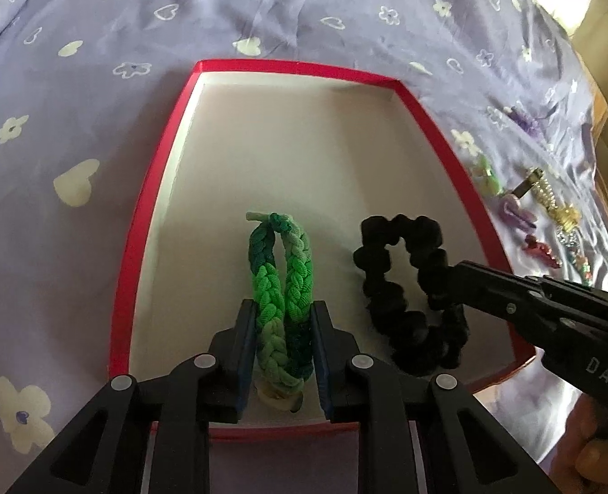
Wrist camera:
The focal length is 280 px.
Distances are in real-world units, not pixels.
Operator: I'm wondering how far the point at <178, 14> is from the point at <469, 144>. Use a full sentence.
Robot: The Euclidean distance from the point at <469, 144> to the point at <178, 14> measures 0.409 metres.
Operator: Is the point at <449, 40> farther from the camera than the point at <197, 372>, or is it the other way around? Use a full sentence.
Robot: Of the point at <449, 40> and the point at <197, 372>, the camera is farther from the point at <449, 40>.
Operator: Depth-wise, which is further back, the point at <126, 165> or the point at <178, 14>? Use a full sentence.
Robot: For the point at <126, 165> versus the point at <178, 14>, the deeper object is the point at <178, 14>.
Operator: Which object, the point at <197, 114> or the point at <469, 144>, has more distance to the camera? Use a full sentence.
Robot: Between the point at <197, 114> and the point at <469, 144>, the one lying at greater depth is the point at <469, 144>.
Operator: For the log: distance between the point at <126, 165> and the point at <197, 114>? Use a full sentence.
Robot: The straight-line distance between the point at <126, 165> and the point at <197, 114> is 0.080 metres.
